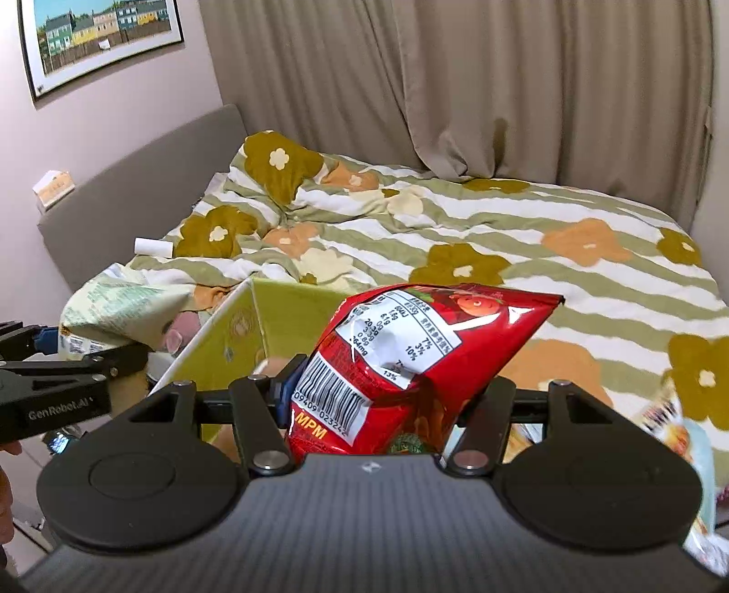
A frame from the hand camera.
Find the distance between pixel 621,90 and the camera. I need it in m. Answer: 0.801 meters.
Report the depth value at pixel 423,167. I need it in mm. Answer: 1349 millimeters.
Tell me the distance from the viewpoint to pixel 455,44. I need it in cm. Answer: 93.1 centimeters.
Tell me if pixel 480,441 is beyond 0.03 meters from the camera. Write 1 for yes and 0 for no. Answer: 1
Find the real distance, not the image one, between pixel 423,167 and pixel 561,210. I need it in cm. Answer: 62.5 centimeters.
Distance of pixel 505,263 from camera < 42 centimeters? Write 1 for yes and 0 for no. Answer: 0
